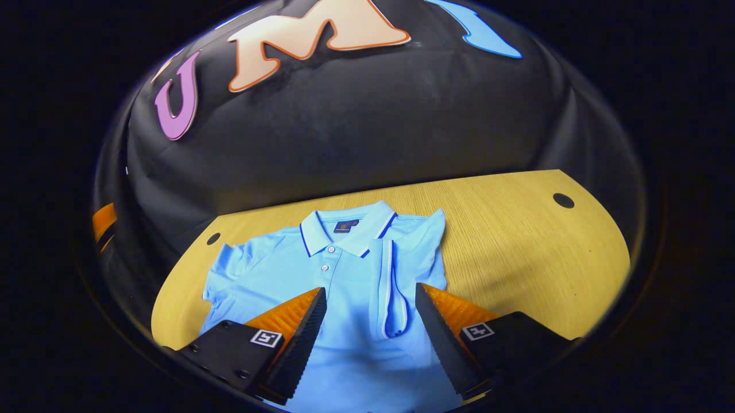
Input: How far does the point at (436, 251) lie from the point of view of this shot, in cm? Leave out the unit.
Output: 21.1
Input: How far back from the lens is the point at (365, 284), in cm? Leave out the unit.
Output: 19.8
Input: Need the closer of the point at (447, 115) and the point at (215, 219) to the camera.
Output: point at (447, 115)
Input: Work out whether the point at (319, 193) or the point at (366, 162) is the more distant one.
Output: point at (319, 193)
